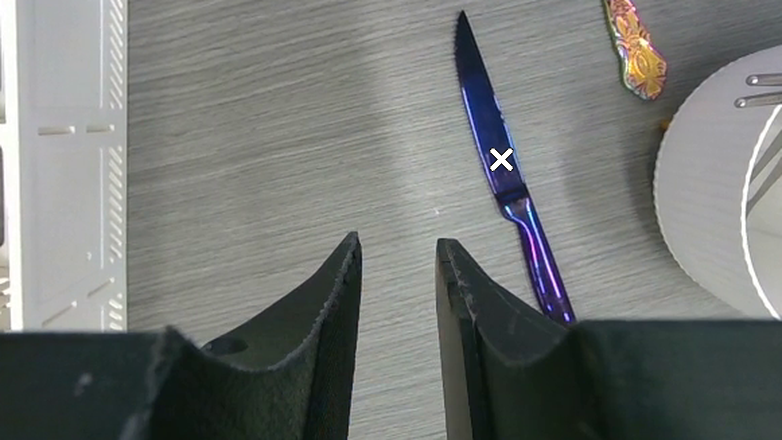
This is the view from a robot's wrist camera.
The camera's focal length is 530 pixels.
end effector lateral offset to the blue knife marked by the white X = Right by 53 millimeters
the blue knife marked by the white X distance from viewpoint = 298 millimeters
